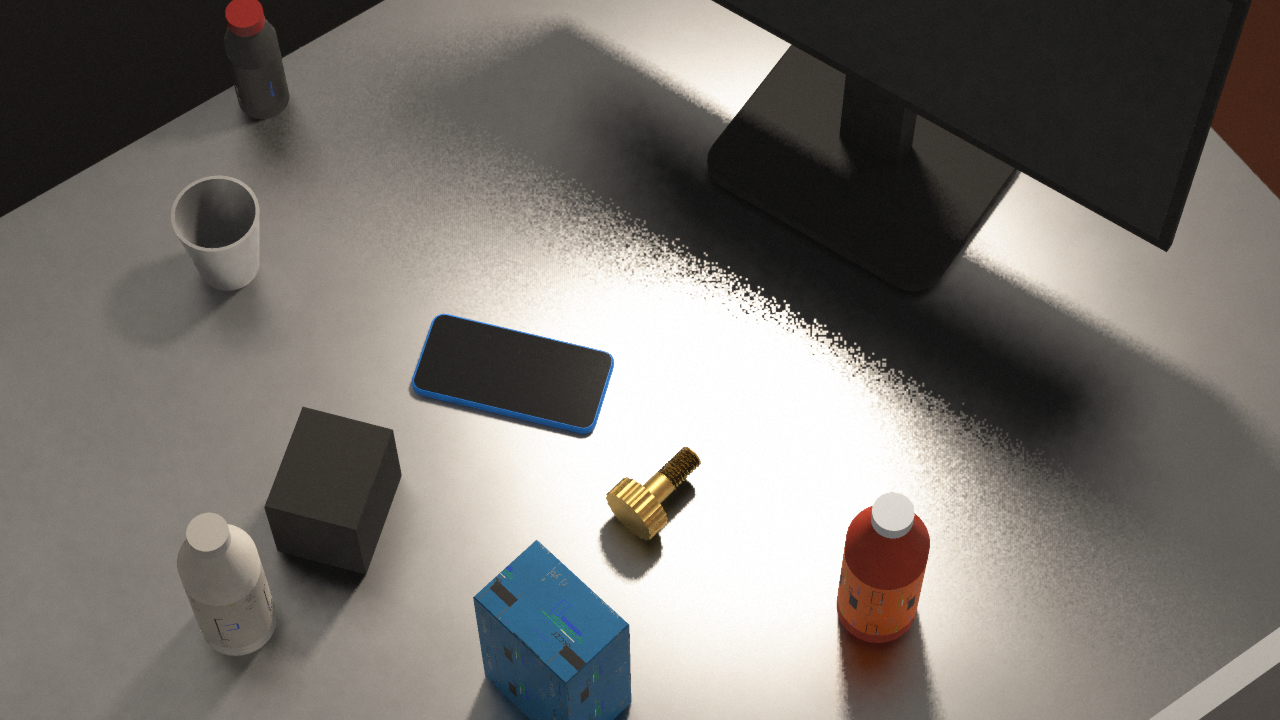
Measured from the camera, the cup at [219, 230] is 2.23 meters away.
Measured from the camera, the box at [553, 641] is 1.92 meters away.
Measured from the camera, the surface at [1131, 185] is 2.06 meters away.
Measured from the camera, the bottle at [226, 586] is 1.97 meters away.
